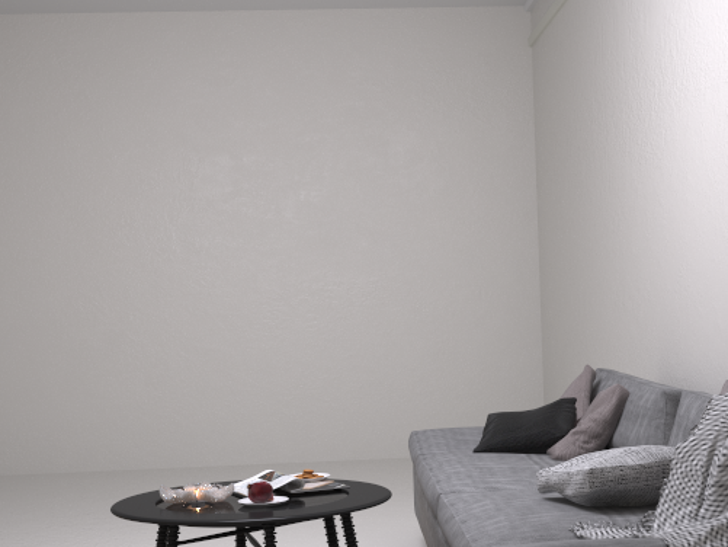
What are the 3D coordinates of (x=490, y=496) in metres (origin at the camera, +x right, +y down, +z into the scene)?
(0.41, 0.73, 4.16)

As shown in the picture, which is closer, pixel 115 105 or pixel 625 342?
pixel 625 342

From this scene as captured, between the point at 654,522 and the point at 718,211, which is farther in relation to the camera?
the point at 718,211

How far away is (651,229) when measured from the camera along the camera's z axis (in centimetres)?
595

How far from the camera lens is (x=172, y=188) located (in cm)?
918

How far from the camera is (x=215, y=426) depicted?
9143mm

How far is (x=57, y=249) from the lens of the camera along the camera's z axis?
9.15 meters

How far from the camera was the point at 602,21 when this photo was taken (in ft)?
22.6

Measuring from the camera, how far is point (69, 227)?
30.0ft

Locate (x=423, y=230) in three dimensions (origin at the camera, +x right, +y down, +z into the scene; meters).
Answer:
(0.43, -0.31, 9.21)

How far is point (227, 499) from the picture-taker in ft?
14.5

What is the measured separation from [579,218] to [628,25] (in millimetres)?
1661

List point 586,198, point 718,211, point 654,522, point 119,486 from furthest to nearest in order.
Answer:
1. point 119,486
2. point 586,198
3. point 718,211
4. point 654,522

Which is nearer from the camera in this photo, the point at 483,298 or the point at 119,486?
the point at 119,486

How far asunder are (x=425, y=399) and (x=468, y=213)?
1.37 meters

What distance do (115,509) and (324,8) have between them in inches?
223

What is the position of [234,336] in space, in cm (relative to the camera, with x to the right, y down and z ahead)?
(-91, 45, 916)

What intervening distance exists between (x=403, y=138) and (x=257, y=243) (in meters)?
1.28

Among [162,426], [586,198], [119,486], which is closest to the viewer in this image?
[586,198]

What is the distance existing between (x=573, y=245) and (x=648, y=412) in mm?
3386

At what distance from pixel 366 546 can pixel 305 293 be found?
355cm

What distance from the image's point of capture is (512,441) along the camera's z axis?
5.21m

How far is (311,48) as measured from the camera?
9.23m
